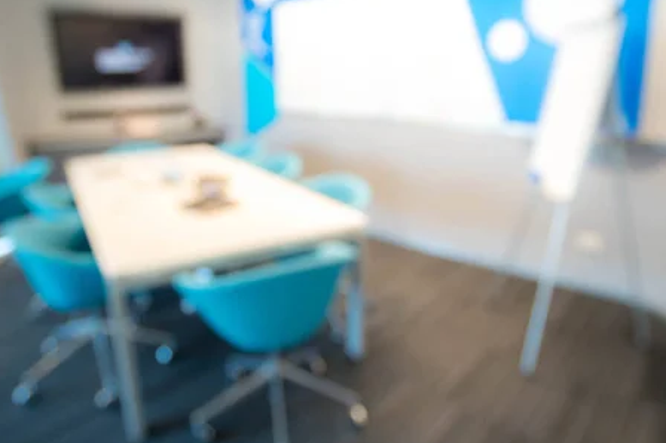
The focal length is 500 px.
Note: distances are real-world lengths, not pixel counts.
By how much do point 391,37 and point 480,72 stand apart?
0.88 meters

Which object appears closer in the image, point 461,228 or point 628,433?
point 628,433

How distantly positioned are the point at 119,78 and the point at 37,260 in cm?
406

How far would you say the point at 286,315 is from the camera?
186 centimetres

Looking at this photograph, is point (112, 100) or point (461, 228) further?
point (112, 100)

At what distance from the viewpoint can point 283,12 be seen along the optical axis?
4865 millimetres

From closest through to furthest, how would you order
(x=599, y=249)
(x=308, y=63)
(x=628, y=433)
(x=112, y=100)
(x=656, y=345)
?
(x=628, y=433)
(x=656, y=345)
(x=599, y=249)
(x=308, y=63)
(x=112, y=100)

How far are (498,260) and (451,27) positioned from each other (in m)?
1.80

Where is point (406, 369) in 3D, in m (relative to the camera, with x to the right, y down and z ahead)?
(0.38, 0.76, 2.57)

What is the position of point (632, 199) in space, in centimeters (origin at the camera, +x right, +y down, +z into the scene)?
(187, -13, 299)

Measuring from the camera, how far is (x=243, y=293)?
68.3 inches

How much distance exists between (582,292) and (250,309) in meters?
2.54

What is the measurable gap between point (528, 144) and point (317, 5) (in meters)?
2.34

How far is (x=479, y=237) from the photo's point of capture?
3.84m

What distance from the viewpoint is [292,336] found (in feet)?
6.32

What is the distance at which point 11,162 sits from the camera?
4970 millimetres

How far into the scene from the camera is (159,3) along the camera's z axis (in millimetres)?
5660

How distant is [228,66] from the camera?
597cm

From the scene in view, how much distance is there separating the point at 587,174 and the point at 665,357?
1.19m

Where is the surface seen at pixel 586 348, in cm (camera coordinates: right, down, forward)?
(141, 70, 269)

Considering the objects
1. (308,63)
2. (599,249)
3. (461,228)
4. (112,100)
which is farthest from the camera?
(112,100)

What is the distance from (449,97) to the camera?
376 centimetres

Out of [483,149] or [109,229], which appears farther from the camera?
[483,149]
